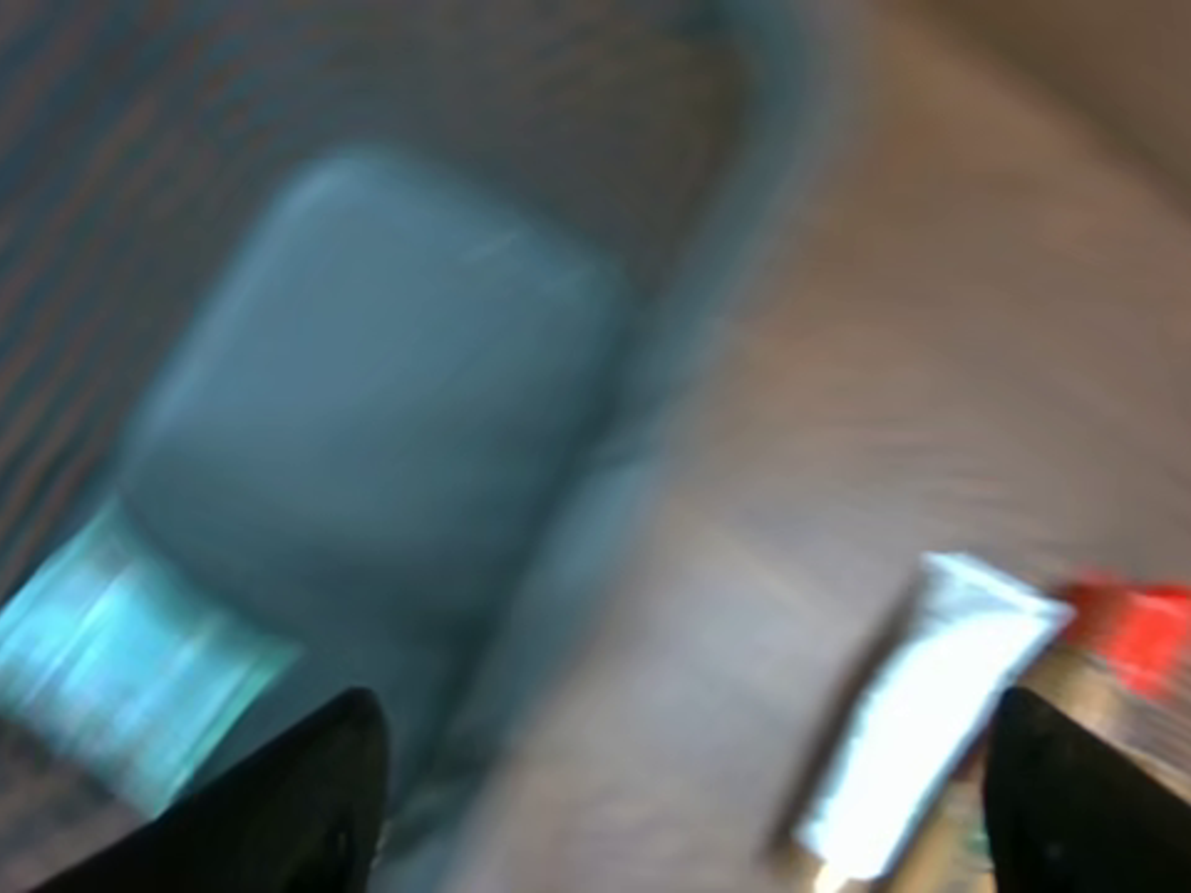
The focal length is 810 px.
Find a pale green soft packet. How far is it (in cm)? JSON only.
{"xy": [110, 661], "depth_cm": 40.5}
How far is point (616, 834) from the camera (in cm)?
45.8
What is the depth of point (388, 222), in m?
0.47
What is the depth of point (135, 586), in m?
0.41
